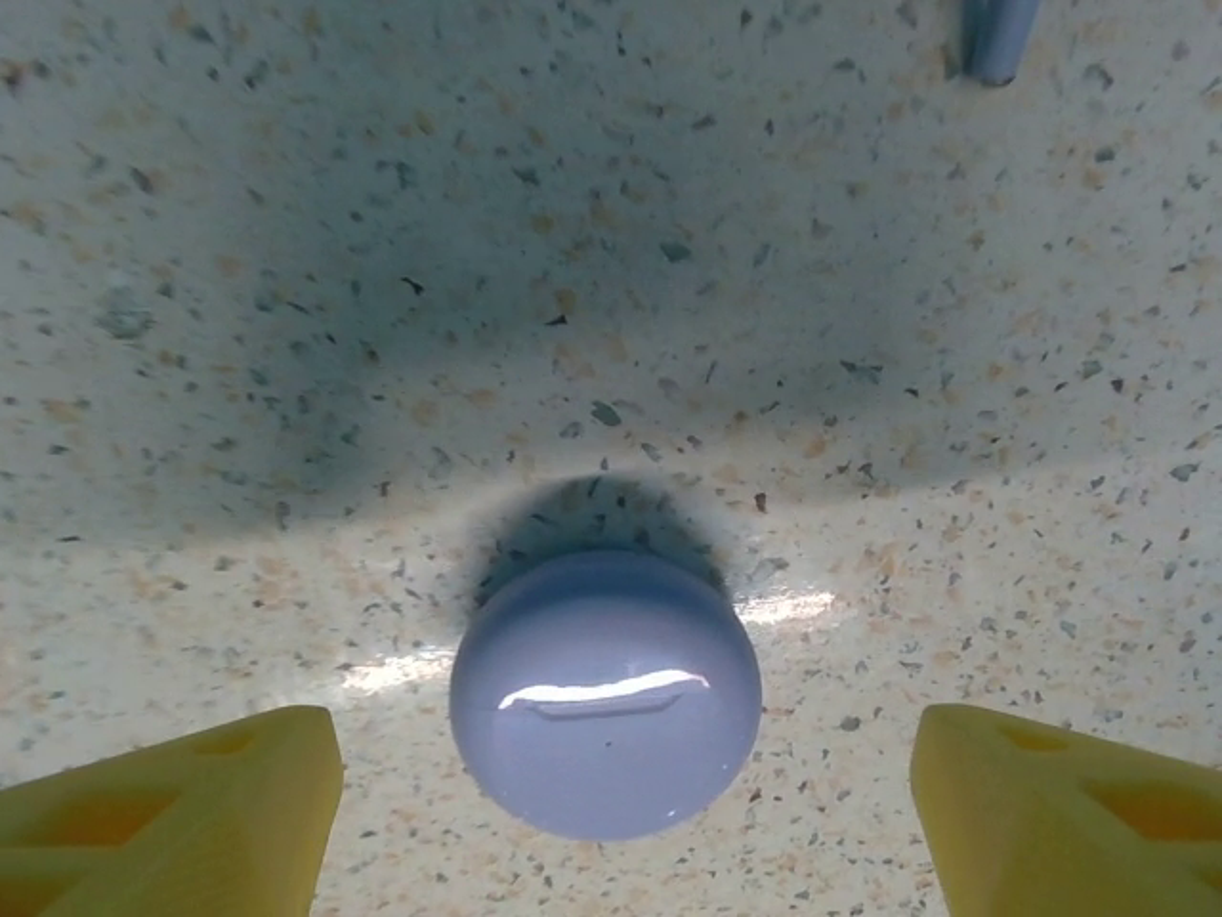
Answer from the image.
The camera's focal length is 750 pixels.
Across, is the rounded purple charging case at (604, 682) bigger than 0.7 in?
Yes

